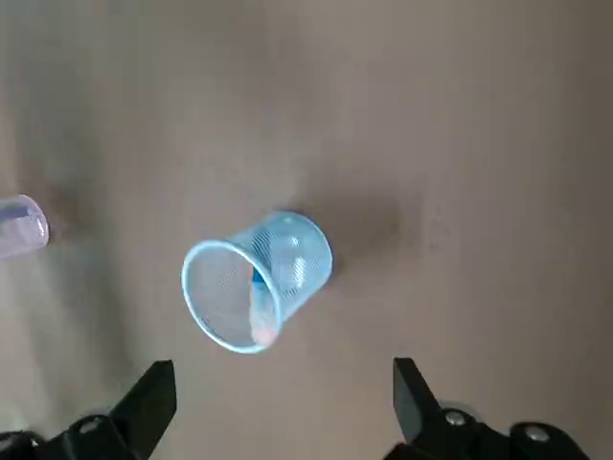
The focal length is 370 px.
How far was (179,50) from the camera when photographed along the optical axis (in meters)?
0.347

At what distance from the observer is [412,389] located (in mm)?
112

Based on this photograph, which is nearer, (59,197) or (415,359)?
(415,359)

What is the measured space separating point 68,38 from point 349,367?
46.8cm

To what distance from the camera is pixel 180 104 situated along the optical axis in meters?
0.365

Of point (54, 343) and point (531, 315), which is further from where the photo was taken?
point (54, 343)

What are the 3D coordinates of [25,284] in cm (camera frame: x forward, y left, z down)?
(62.9, 48.3, 9.0)

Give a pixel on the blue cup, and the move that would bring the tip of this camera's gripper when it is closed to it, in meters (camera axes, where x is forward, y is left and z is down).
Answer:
[257, 282], offset (0.108, 0.027, -0.019)

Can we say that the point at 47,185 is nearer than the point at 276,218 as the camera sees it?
No

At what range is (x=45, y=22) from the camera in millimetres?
422

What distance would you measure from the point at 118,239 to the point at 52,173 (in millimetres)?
140

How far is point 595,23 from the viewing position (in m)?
0.211

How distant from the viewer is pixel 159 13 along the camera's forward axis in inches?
13.64

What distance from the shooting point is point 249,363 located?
42.4 centimetres

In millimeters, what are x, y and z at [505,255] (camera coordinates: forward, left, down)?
(267, -143, 17)

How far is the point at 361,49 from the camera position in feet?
0.896

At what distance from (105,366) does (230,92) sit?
487 millimetres

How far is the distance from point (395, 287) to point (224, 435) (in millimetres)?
335
